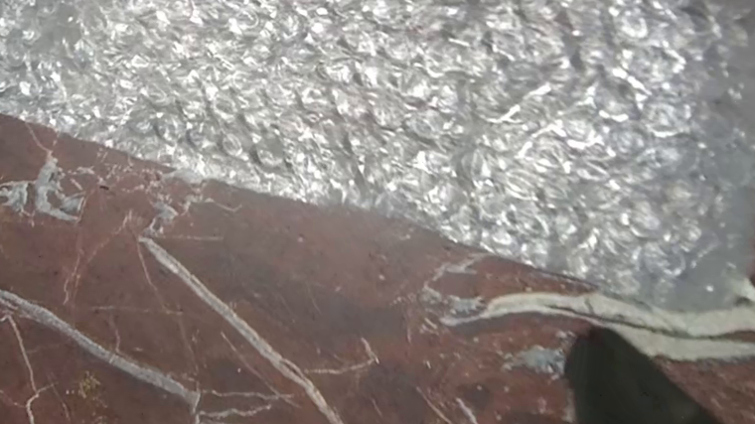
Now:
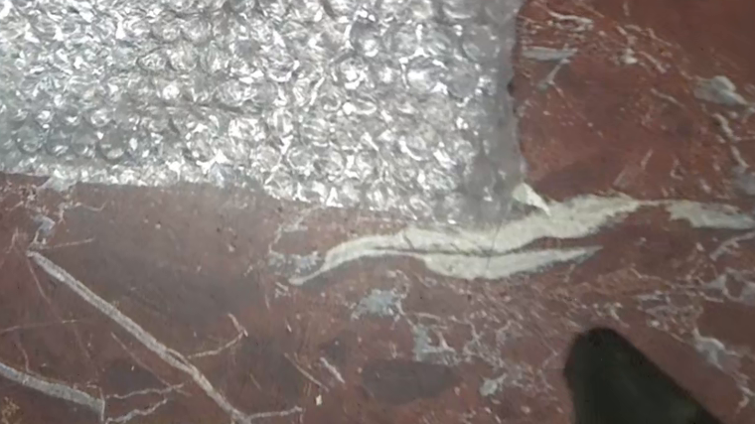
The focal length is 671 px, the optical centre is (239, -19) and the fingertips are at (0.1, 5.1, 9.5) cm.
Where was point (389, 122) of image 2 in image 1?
[617, 191]
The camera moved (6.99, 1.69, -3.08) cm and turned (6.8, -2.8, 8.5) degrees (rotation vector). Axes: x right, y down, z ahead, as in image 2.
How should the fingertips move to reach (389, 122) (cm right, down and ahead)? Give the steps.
In image 1: (617, 191)
Lens distortion: small
Without the rotation = (617, 191) rotated by (-6.8, 2.8, -8.5) degrees = (714, 224)
Disparity in x = 714 - 389 = 325 px
Pixels from centre = 714 - 239 = 475 px
Depth = (focal length * move right - pixels from centre * move ahead) / disparity = (671 * 6.99 - 475 * (-3.08)) / 325 = (4690.29 - (-1463)) / 325 = 6153.29 / 325 = 18.9 cm
Right of the camera ~ 4.2 cm
Down from the camera ~ 3.7 cm
Offset = (right, down, depth) - fingertips = (4.2, 3.7, 18.9) - (0.1, 5.1, 9.5) = (4.1, -1.4, 9.4) cm
Would the fingertips close on that exact spot? no
